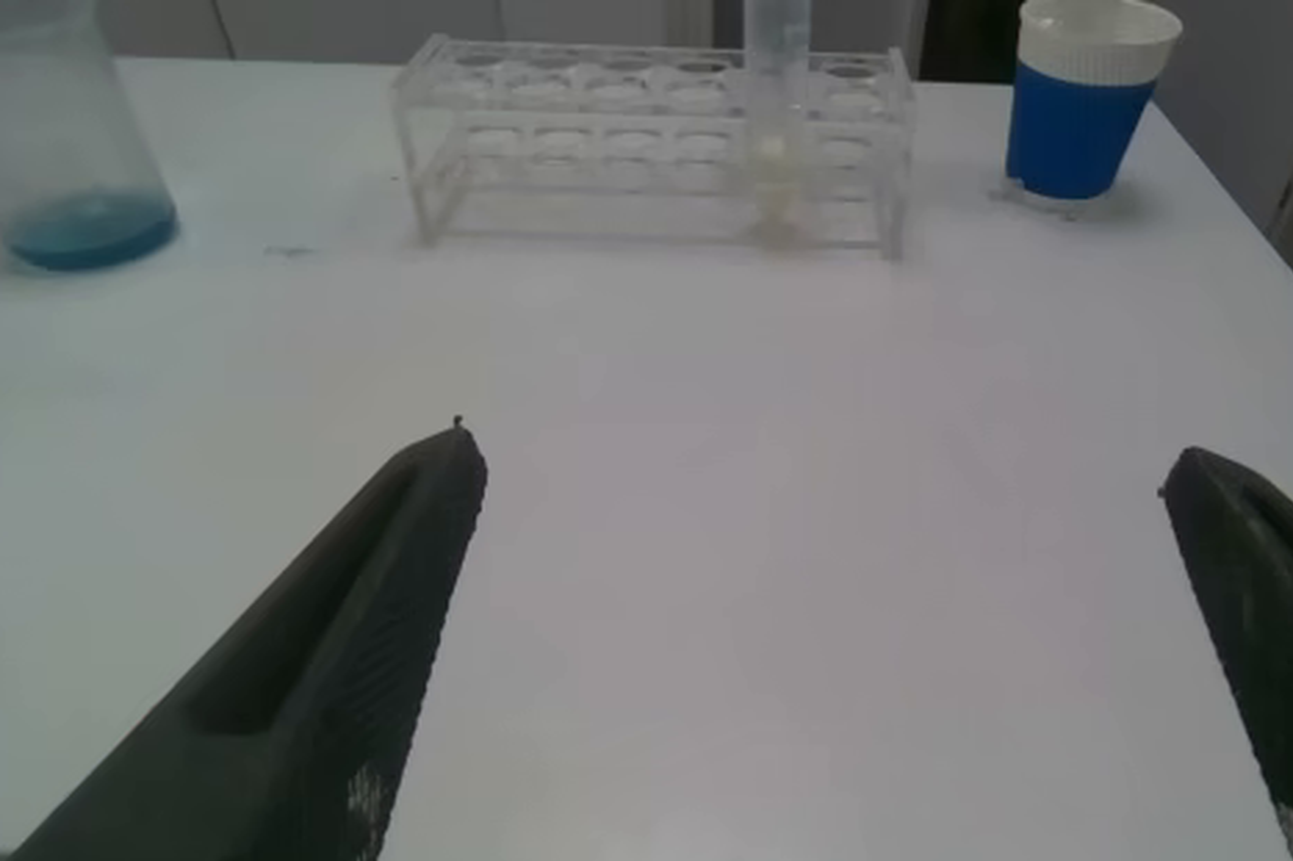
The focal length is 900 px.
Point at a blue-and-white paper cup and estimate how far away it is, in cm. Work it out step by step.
Position in the image: (1097, 42)
Endpoints: (1014, 93), (1146, 107)
Apparent span = √((1146 - 1014)² + (107 - 93)²) = 133 px
Actual span ≈ 6.5 cm
Distance = focal length · actual span / apparent span = 900 · 6.5 / 133 = 44.0 cm
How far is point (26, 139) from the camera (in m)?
0.37
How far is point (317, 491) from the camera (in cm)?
31.7
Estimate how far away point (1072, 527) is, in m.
0.31
